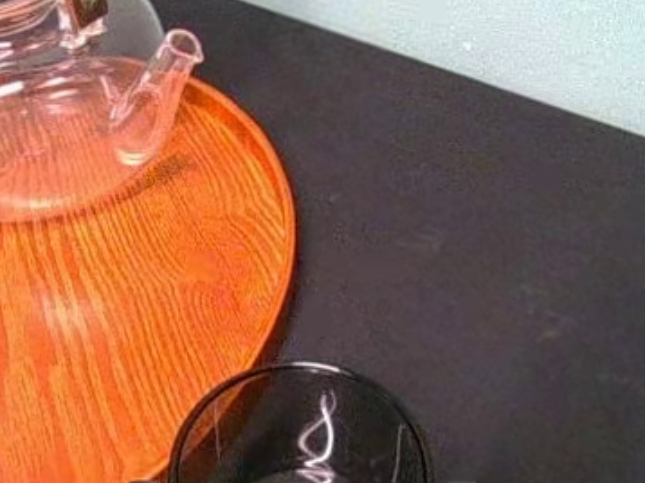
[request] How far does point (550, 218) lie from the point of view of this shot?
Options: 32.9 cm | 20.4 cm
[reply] 32.9 cm
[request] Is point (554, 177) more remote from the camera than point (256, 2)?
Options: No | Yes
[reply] No
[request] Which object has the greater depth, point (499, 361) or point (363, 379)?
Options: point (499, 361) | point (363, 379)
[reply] point (499, 361)
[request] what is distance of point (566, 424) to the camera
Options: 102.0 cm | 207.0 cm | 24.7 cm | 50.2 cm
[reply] 24.7 cm
